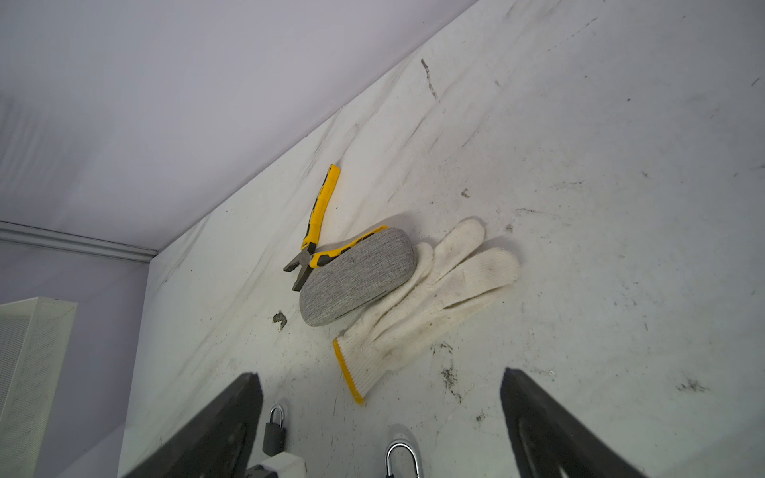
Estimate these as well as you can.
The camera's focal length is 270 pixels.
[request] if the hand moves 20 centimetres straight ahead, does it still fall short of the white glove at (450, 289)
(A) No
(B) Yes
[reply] (A)
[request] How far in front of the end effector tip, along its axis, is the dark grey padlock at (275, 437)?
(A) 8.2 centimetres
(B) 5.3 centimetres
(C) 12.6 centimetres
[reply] (C)
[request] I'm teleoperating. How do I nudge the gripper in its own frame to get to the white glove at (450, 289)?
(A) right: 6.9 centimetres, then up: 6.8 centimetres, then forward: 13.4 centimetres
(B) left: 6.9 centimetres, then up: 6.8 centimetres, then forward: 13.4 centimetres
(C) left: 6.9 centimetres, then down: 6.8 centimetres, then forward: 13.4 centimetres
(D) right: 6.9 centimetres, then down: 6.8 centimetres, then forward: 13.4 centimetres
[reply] (D)
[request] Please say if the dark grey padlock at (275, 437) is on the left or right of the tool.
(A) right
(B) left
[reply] (B)
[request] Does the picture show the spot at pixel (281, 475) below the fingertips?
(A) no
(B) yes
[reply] (B)
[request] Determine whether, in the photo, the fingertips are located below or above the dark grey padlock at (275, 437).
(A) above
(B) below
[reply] (A)
